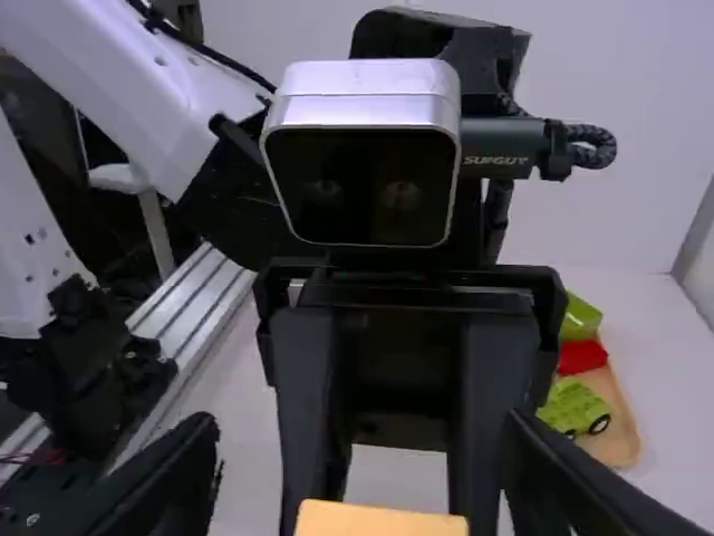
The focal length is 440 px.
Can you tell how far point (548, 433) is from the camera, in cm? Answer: About 7.7 centimeters from the camera.
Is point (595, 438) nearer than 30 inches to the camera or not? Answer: Yep
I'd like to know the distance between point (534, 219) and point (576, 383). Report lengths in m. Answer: Estimated: 0.329 meters.
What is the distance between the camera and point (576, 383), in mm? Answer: 494 millimeters, roughly.
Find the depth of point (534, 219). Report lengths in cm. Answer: 73.7 centimeters, roughly.
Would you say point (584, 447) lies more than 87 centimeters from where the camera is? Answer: Nope
